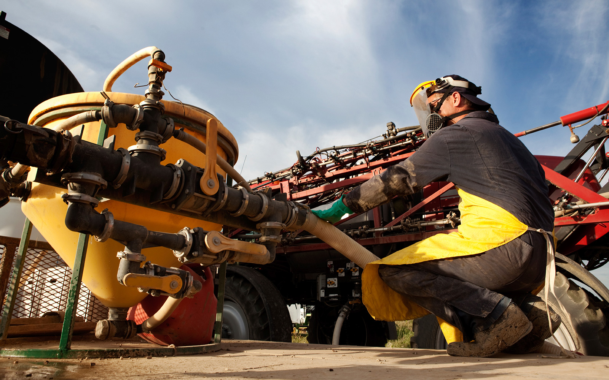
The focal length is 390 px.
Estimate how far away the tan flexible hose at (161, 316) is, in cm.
213.1
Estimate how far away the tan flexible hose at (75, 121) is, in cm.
177.4
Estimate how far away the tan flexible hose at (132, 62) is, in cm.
202.7
